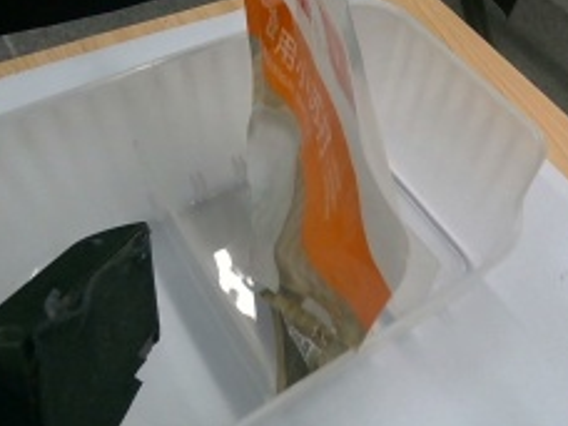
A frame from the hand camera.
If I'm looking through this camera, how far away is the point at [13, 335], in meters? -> Roughly 0.064 meters from the viewpoint.
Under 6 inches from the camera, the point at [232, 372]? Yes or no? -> No
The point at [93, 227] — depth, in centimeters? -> Close to 28.3 centimeters.
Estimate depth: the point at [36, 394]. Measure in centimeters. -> Close to 6.4 centimeters.
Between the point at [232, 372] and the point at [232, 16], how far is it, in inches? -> I get 11.0 inches.
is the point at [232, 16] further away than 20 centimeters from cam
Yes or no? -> Yes
